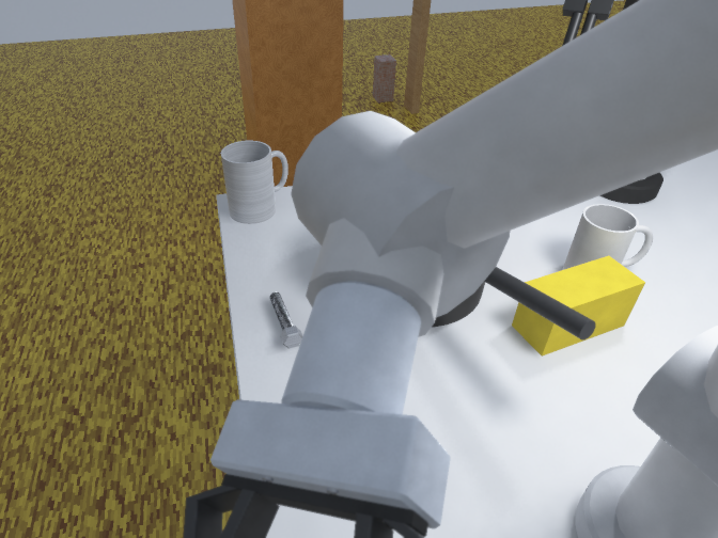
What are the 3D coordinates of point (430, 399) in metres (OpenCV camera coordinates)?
(0.082, 0.153, 0.629)

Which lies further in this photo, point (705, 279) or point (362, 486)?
point (705, 279)

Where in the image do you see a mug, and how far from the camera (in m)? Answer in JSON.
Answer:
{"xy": [251, 180], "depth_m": 0.847}

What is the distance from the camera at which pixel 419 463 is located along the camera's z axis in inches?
8.47

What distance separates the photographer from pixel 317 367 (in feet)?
0.81

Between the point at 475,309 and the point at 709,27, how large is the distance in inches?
22.44

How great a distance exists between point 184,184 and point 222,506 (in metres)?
2.48

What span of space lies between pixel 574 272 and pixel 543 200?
48.1 cm

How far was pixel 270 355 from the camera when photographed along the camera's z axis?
2.199 feet

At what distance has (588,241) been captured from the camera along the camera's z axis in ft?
2.47

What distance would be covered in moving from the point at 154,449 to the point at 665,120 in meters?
1.51

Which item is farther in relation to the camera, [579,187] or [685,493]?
[685,493]

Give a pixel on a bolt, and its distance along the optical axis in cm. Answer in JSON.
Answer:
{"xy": [285, 322], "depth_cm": 69.0}

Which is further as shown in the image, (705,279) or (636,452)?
(705,279)

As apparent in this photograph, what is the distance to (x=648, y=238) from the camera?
30.42 inches

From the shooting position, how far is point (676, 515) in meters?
0.43

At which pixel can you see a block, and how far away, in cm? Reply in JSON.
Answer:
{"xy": [584, 294], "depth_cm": 66.9}

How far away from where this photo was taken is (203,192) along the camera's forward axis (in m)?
2.49

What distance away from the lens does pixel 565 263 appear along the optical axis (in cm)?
81.1

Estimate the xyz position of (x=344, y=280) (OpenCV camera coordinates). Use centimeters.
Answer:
(-0.8, 0.6, 27.6)
